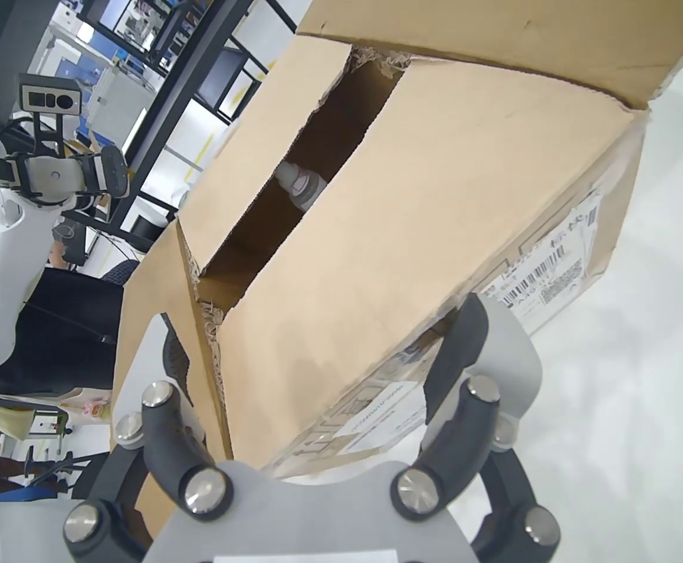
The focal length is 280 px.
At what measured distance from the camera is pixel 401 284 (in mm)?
132

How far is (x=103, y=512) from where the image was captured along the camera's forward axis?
59 mm

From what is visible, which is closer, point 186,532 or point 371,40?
point 186,532

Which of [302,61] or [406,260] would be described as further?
[302,61]

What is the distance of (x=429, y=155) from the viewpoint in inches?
5.47

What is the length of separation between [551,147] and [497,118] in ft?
0.09

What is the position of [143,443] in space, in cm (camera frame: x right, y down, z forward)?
(-5.0, 4.1, 6.7)

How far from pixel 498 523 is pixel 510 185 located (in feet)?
0.36

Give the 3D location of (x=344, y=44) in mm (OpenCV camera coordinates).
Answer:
(2, -176, 205)

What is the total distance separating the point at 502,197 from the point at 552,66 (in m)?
0.06

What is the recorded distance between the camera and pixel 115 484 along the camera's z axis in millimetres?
65

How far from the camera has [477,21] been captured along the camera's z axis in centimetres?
13.6

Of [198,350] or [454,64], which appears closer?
[454,64]

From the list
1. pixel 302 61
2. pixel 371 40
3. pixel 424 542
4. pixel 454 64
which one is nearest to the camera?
pixel 424 542

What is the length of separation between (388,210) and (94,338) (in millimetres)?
980

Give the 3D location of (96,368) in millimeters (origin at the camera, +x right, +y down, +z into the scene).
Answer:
(-709, 255, 763)

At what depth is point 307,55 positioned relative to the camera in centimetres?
23.3

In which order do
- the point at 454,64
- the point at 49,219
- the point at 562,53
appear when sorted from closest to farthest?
the point at 562,53 → the point at 454,64 → the point at 49,219

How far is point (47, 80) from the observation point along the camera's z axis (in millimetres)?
291

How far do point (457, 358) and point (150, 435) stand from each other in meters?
0.08

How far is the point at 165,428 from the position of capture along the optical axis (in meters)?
0.07

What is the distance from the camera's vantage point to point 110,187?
0.32 m

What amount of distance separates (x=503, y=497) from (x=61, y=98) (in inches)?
20.64
